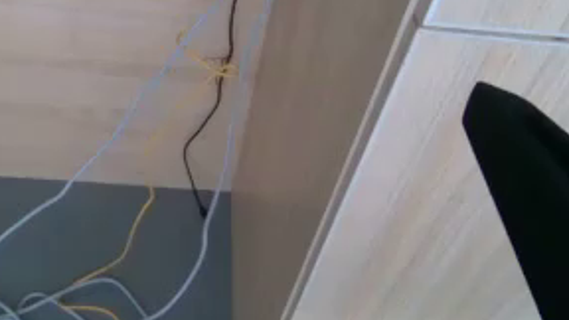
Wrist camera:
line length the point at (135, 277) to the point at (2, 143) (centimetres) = 36.3
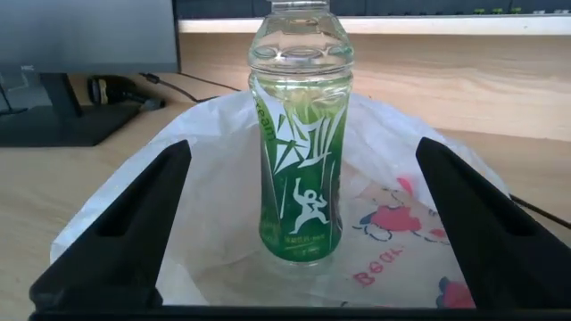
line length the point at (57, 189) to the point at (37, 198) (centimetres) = 2.3
